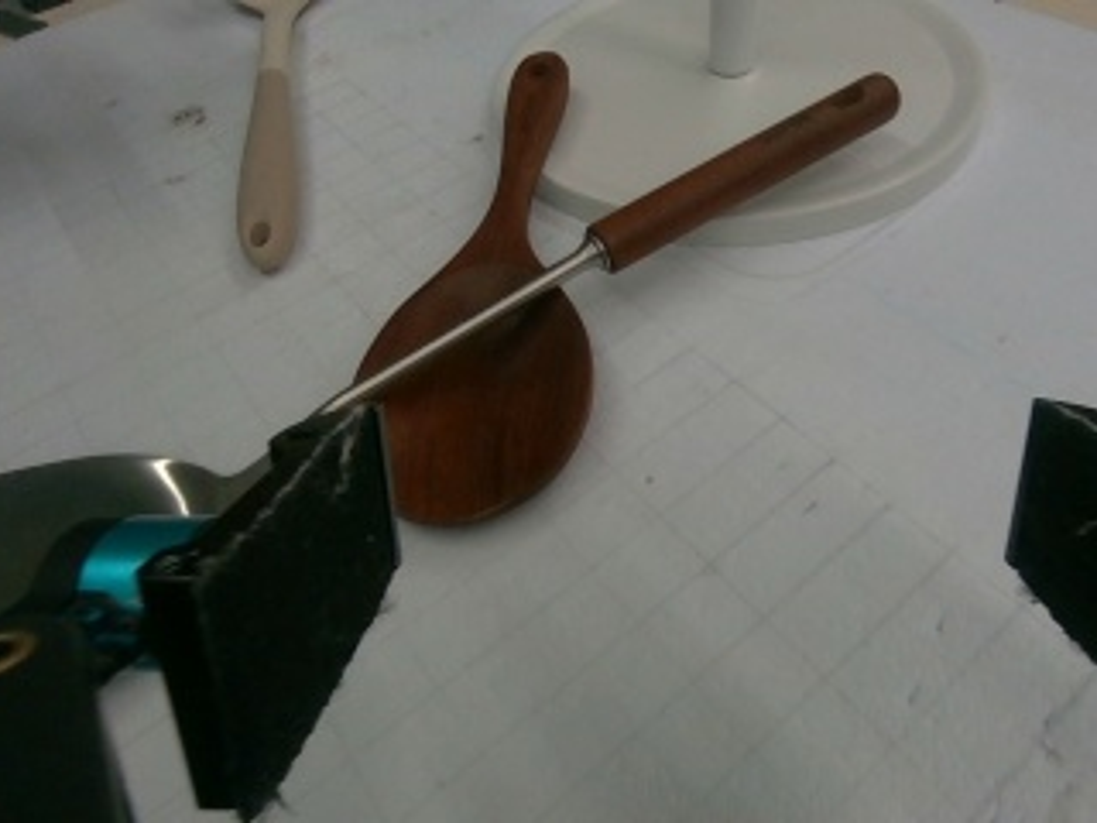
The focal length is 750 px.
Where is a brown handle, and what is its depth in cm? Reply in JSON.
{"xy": [834, 121], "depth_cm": 24.9}
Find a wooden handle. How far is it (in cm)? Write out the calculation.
Pixel: (269, 166)
Opposite edges: (241, 171), (296, 171)
Span in pixels = 296 - 241 = 55 px
Physical span ≈ 2.1 cm
Depth = focal length · physical span / span in pixels = 750 · 2.1 / 55 = 28.6 cm
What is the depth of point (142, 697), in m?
0.184
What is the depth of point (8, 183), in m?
0.341
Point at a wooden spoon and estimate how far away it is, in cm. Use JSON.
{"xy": [474, 368], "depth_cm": 22.7}
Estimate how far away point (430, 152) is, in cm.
32.2
